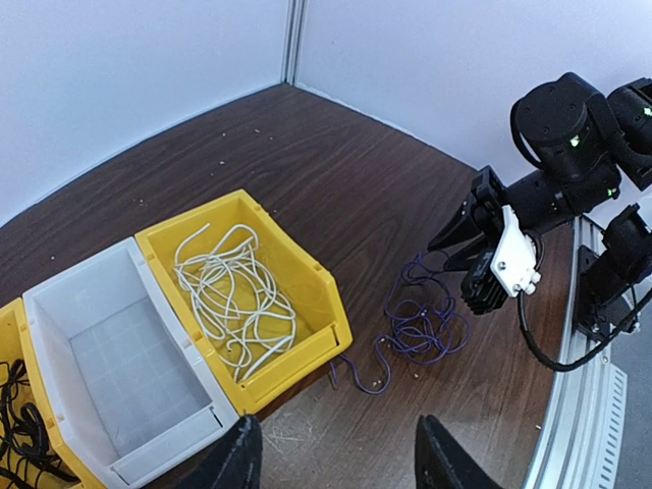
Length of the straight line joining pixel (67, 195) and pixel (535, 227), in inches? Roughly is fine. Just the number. 23
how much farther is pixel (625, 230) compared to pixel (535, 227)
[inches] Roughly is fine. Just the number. 3
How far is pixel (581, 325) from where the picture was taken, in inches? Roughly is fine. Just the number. 15
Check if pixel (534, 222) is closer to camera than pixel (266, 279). Yes
